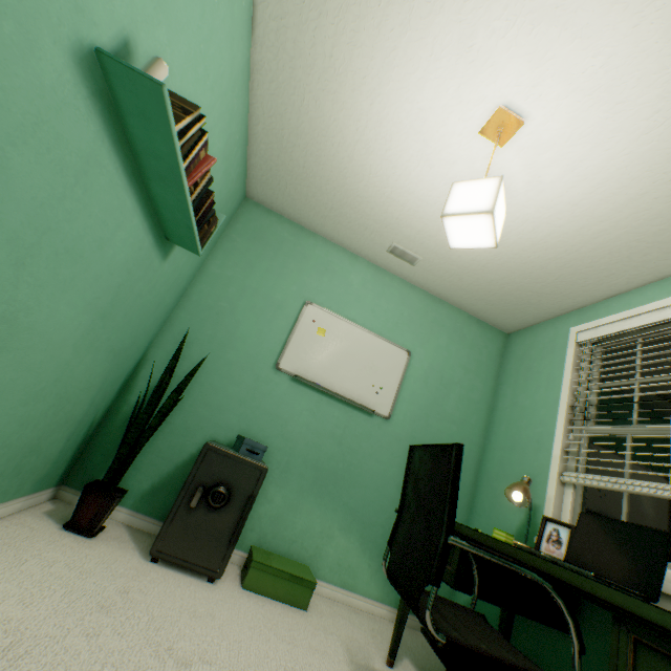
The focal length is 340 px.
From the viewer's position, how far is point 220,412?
2.38 m

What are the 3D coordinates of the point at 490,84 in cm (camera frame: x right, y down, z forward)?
(69, -113, 151)

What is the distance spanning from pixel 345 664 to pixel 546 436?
71.2 inches

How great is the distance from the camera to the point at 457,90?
1.58m

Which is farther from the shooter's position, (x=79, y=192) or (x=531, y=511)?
(x=531, y=511)

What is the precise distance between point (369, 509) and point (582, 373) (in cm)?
179

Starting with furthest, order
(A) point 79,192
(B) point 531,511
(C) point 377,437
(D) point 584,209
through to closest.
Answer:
(C) point 377,437
(B) point 531,511
(D) point 584,209
(A) point 79,192

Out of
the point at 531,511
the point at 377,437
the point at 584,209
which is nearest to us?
the point at 584,209

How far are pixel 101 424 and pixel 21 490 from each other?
0.57 metres

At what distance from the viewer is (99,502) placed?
1.74 metres

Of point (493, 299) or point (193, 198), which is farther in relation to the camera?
point (493, 299)

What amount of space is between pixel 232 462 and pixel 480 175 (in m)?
2.17

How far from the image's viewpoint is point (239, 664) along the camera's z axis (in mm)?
1250

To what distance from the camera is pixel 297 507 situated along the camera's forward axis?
2348 mm

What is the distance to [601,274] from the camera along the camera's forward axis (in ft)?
7.22

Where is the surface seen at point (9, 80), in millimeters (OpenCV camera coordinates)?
(-740, -580, 763)

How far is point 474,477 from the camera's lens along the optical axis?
276cm

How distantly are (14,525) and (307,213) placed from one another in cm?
257

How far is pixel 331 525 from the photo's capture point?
2377 millimetres

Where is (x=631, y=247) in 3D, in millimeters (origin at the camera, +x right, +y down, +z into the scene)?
(1724, -510, 1953)

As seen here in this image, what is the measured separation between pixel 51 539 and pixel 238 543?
3.37 feet

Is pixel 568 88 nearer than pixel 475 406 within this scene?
Yes

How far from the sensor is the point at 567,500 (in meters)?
2.06
